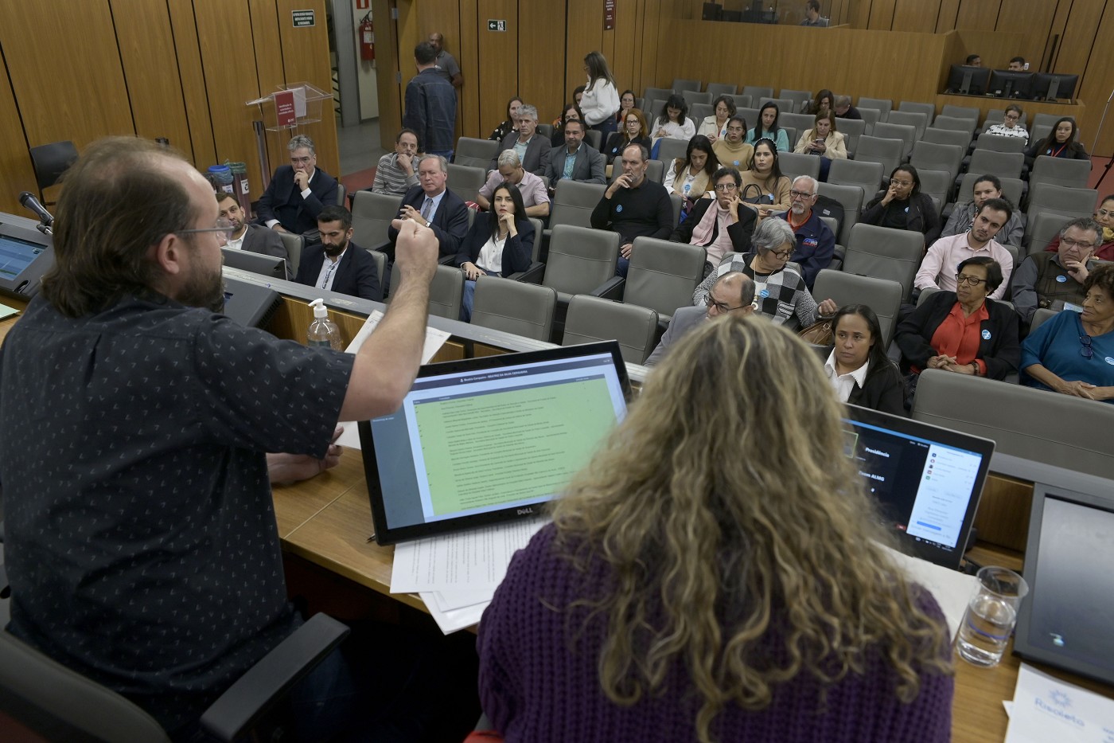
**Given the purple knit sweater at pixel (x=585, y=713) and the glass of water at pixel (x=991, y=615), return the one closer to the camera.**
The purple knit sweater

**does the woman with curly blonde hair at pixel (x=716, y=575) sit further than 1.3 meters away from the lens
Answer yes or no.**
No

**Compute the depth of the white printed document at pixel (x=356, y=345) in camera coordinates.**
~178.5 centimeters

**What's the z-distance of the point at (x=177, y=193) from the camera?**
~119.5 centimeters

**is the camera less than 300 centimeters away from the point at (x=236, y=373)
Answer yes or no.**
Yes

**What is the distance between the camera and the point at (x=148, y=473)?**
~116.8 centimeters

